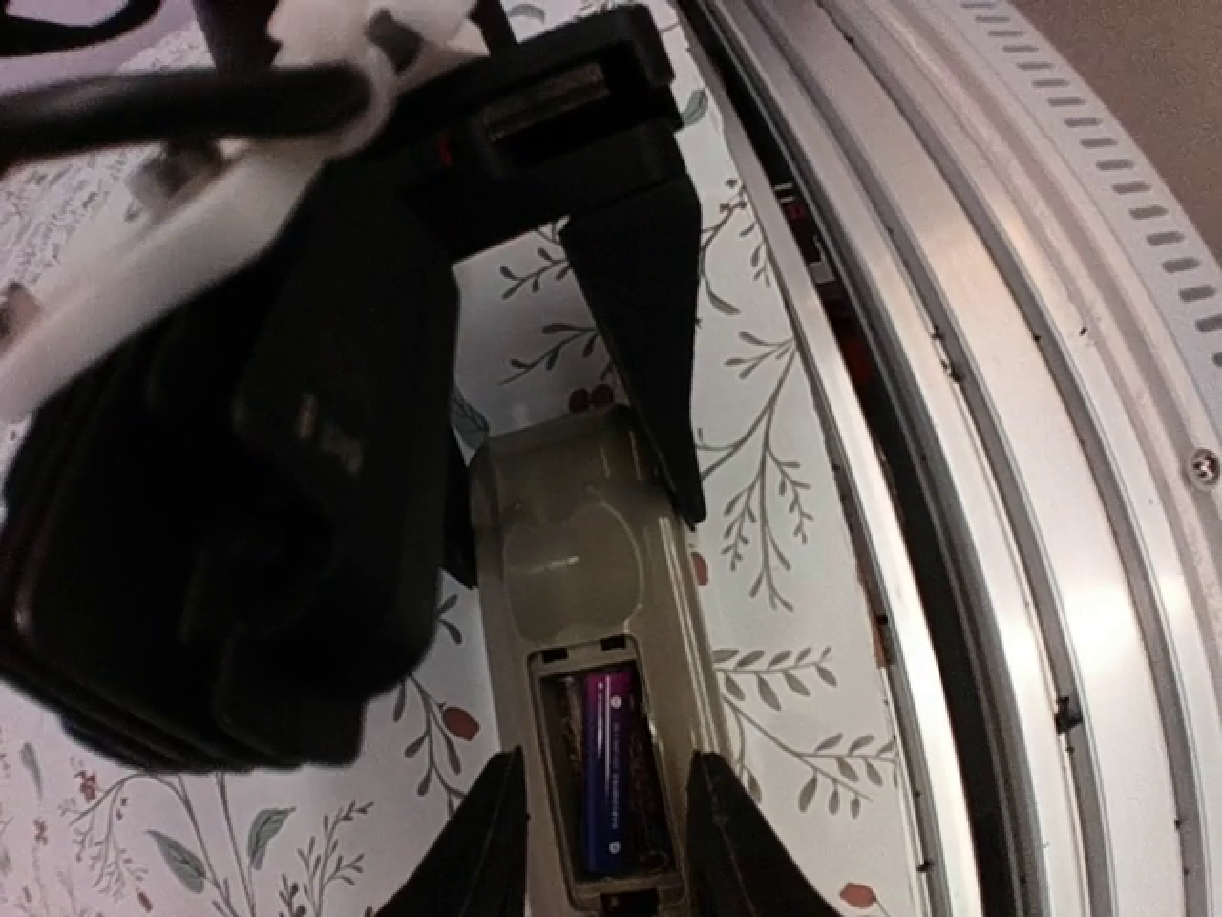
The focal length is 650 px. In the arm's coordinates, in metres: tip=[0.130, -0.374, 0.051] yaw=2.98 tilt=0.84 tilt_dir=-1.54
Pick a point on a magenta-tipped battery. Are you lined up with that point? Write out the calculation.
Magenta-tipped battery: pixel (608, 688)
Going straight down, the gripper lands at: (638, 763)
Offset right in the picture ≈ -0.006 m
Offset up in the picture ≈ 0.015 m
Picture right, in the arm's axes = (cos(yaw), sin(yaw)) = (cos(2.98), sin(2.98)) = (-0.987, 0.161)
Picture up, in the arm's axes = (-sin(yaw), cos(yaw)) = (-0.161, -0.987)
Move = offset right × picture right + offset up × picture up = -0.006 × (-0.987, 0.161) + 0.015 × (-0.161, -0.987) = (0.004, -0.016) m
New position = tip + move = (0.130, -0.374) + (0.004, -0.016) = (0.134, -0.390) m
Distance to move = √(0.004² + (-0.016)²) = 0.016 m
Lined up (within 0.02 m)? 0.016 < 0.02, so yes
